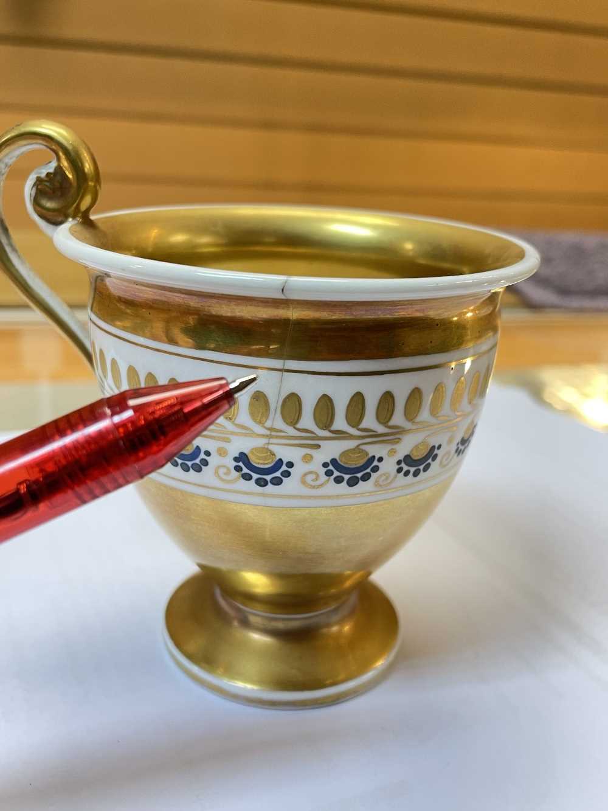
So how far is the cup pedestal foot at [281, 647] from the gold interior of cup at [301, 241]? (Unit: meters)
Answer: Somewhere around 0.091m.
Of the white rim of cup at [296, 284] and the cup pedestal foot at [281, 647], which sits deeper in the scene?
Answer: The cup pedestal foot is more distant.
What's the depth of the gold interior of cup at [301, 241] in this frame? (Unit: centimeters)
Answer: Somewhere near 24.8cm.
